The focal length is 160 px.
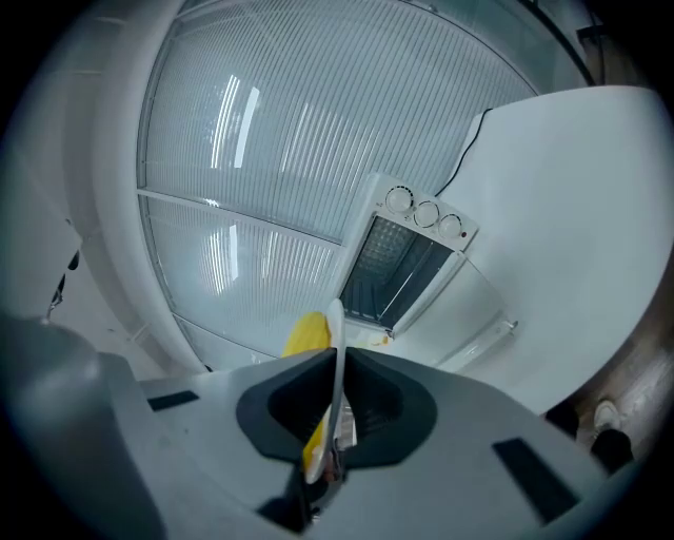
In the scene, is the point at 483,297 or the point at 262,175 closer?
the point at 483,297

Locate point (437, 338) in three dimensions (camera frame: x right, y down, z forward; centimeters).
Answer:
(24.2, 17.1, 33.4)

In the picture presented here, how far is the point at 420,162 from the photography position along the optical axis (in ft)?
1.507

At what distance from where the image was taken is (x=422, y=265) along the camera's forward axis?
0.378m

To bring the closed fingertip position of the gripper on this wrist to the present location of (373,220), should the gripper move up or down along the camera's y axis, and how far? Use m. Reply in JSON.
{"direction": "up", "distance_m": 0.146}

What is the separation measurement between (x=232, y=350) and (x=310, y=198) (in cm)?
152.5

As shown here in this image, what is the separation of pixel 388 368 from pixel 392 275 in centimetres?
60.2

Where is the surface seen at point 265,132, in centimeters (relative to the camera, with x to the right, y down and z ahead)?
(-25.8, -48.1, 43.3)

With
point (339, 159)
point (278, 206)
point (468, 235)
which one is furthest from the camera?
point (278, 206)

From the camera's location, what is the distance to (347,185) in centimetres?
52.3

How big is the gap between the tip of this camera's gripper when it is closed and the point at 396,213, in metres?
0.264

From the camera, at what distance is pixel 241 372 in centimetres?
5.8

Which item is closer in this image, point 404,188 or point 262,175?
point 404,188

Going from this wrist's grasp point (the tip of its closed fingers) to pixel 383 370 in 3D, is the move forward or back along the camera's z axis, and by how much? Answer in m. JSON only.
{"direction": "back", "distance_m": 0.037}

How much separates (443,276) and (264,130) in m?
0.736

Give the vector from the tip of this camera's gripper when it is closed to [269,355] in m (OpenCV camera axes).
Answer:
(-0.578, 0.686, 1.072)

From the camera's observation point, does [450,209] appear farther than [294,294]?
No

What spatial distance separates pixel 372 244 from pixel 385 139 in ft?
1.221

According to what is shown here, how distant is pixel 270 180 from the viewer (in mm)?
527

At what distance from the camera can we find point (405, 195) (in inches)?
10.37

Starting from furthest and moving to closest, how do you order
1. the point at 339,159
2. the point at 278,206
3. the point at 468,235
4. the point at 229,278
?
the point at 229,278 > the point at 278,206 > the point at 339,159 > the point at 468,235

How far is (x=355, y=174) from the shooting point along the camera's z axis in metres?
0.503

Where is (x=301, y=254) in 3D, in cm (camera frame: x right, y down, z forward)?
(-15.9, -5.8, 67.2)

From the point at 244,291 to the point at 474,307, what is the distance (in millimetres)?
978

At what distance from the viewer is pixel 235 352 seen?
125.2 centimetres

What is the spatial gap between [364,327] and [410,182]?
520 millimetres

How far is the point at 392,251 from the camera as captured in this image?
59.7 cm
